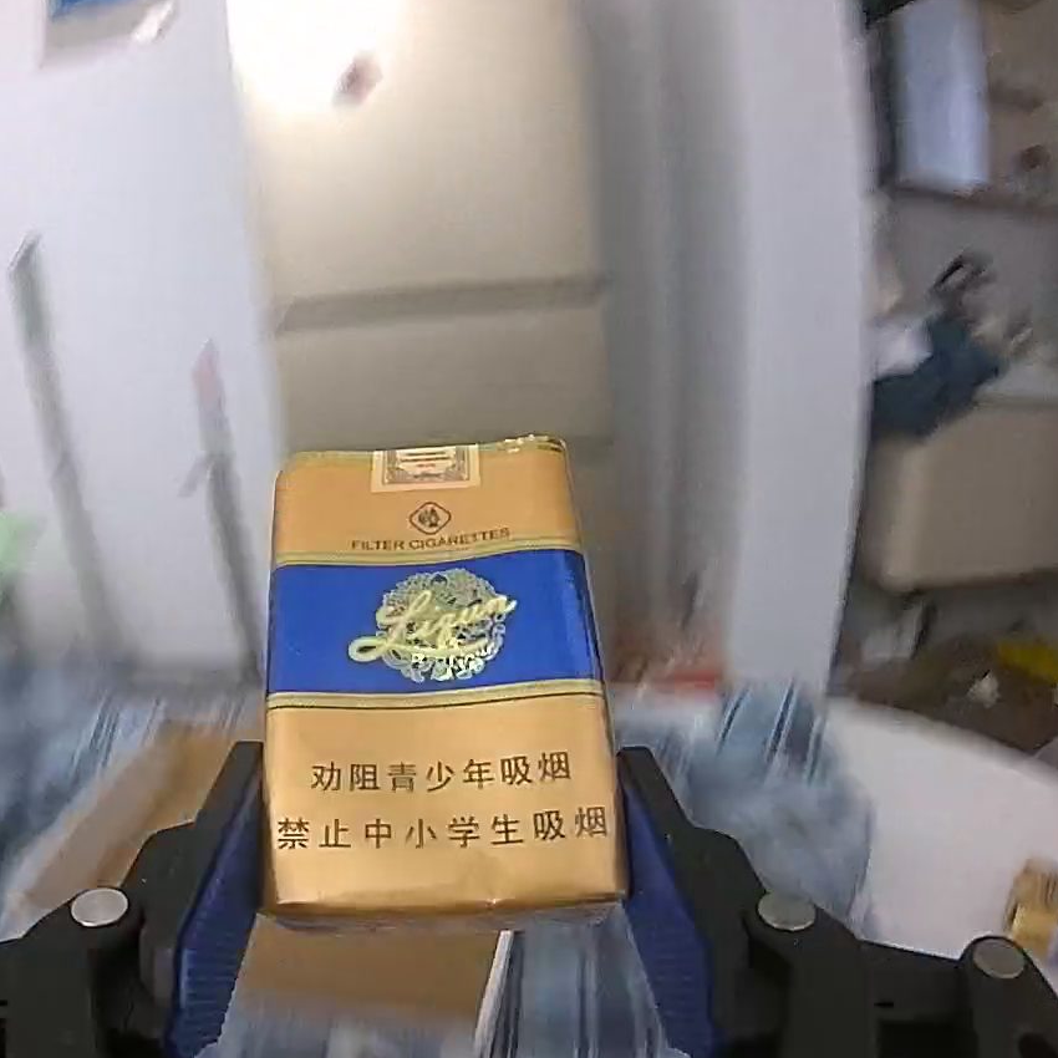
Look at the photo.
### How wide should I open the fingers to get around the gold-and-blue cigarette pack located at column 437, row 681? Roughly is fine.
Just about 0.05 metres.

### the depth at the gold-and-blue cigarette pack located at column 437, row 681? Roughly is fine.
The camera is 0.11 metres from the gold-and-blue cigarette pack located at column 437, row 681.

